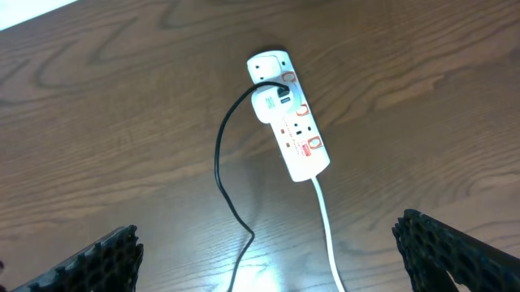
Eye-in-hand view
Along the tool's pointing axis, how far past the tip is the plug near column 268, row 103?
Approx. 29.7 centimetres

Left/right offset of the plug near column 268, row 103 with respect to the end effector?
1.4 centimetres right

Give me the fingertip distance to the switch near column 302, row 109.
Approx. 33.6 centimetres

